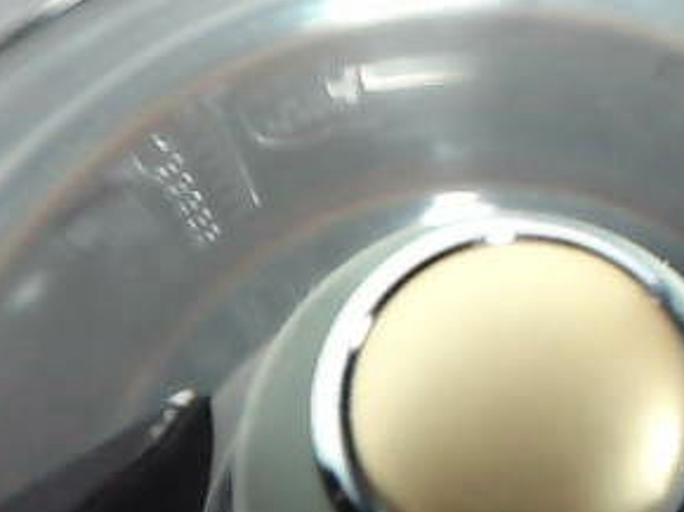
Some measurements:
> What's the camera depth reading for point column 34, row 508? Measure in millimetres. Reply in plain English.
The z-distance from the camera to point column 34, row 508 is 106 mm.
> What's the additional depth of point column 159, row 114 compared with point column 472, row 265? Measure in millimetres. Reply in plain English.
Compared with point column 472, row 265, point column 159, row 114 is farther from the lens by 90 mm.
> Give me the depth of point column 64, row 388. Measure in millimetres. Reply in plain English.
In this image, the depth of point column 64, row 388 is roughly 220 mm.
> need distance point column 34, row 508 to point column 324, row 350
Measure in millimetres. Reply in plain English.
Point column 34, row 508 and point column 324, row 350 are 36 mm apart.
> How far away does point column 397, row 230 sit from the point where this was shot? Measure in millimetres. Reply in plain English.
The camera is separated from point column 397, row 230 by 231 mm.
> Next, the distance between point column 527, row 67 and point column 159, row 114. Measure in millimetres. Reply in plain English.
The straight-line distance between point column 527, row 67 and point column 159, row 114 is 73 mm.
